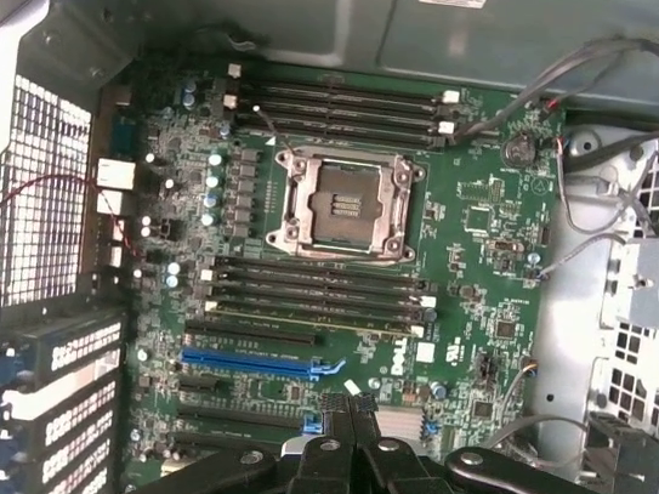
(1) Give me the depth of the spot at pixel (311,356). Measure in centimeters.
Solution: about 33.5 centimeters
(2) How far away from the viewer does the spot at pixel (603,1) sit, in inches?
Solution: about 8.5 inches
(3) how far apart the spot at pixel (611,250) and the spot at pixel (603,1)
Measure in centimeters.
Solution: about 20.0 centimeters
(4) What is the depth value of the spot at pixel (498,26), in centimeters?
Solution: about 25.0 centimeters
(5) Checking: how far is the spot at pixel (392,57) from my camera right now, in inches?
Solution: about 12.1 inches
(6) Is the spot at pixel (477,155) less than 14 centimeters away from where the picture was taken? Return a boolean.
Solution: false
